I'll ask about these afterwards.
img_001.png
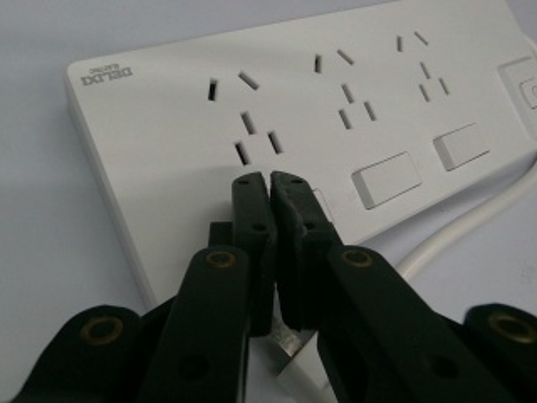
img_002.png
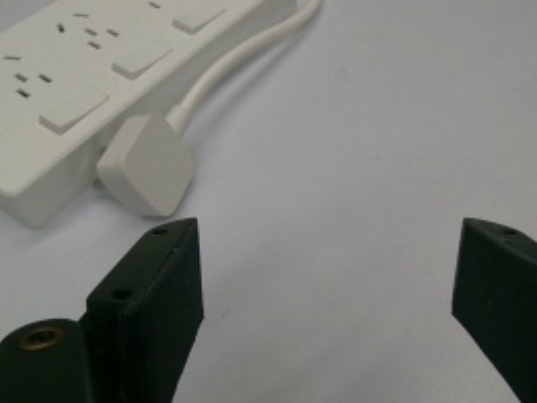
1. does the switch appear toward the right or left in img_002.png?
left
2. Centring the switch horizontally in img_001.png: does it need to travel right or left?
left
